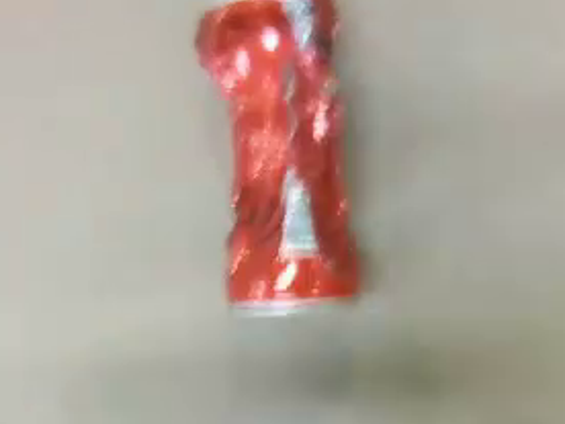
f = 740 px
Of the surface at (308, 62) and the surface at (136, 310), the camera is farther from the surface at (136, 310).
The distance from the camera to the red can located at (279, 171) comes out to 28 cm.
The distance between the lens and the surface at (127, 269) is 33 cm.
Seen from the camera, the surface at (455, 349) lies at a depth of 31 cm.
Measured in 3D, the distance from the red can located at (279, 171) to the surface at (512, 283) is 11 cm.
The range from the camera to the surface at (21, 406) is 33 cm.
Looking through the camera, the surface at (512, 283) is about 30 cm away.
